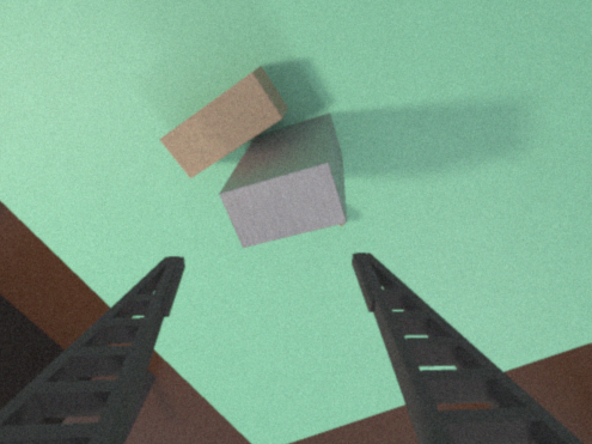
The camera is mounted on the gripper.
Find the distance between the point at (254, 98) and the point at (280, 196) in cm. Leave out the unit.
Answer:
14.3
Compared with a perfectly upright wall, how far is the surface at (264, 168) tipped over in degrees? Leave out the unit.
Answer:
0
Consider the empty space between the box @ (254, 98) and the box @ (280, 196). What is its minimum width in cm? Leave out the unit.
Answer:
0.7
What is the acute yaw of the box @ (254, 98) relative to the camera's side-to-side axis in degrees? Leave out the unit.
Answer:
33
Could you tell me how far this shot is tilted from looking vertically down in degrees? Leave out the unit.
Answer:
28
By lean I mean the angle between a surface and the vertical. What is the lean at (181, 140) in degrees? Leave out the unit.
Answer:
90
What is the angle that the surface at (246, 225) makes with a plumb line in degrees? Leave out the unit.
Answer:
90
